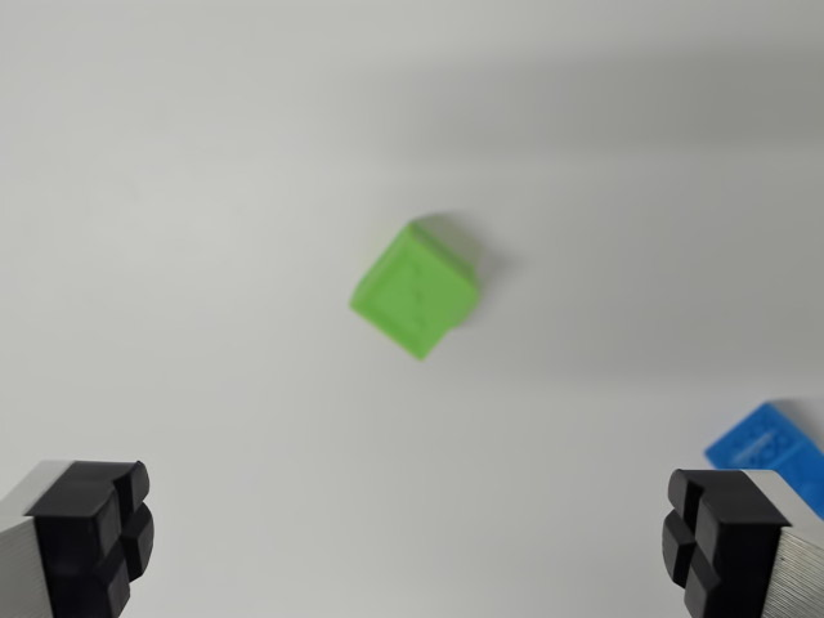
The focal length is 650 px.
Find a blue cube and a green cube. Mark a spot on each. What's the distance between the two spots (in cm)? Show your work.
Blue cube: at (773, 444), depth ≈ 40.0 cm
Green cube: at (419, 290), depth ≈ 36.8 cm
Gap in the image plane ≈ 23.5 cm
Depth gap = 40.0 − 36.8 = 3.2 cm
Total distance = √(gap in the image plane² + depth gap²) = √(23.5² + 3.2²) = 23.7 cm
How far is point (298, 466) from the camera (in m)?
0.455
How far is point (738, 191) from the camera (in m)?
0.397
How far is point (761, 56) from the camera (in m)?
0.376
